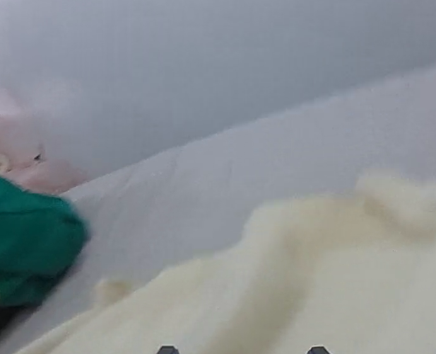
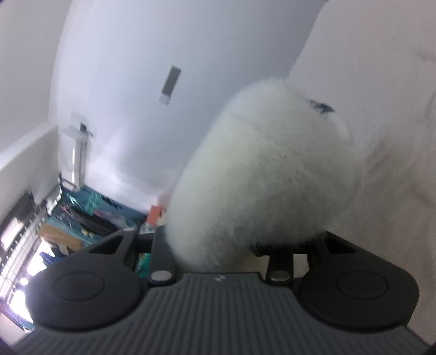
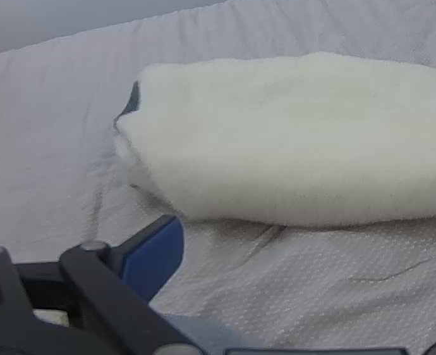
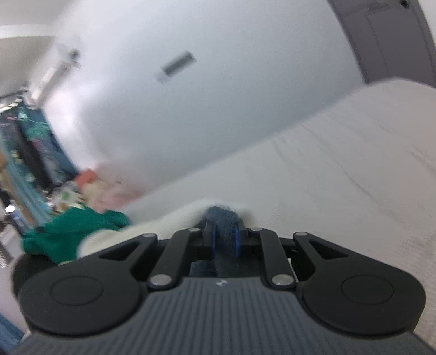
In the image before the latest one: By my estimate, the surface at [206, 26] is 0.86 meters from the camera.
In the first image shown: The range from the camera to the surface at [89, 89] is 1.80 meters.
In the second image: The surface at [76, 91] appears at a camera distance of 1.42 meters.
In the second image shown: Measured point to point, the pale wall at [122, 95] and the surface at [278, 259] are 1.79 meters apart.
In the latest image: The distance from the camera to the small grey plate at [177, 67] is 1.43 meters.
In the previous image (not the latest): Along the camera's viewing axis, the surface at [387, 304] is 0.31 meters out.
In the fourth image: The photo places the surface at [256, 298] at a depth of 0.05 meters.
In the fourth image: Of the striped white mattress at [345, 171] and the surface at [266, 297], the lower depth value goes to the surface at [266, 297].
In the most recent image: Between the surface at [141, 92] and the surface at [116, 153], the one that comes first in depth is the surface at [141, 92].
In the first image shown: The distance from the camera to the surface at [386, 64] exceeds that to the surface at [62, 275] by 0.92 meters.
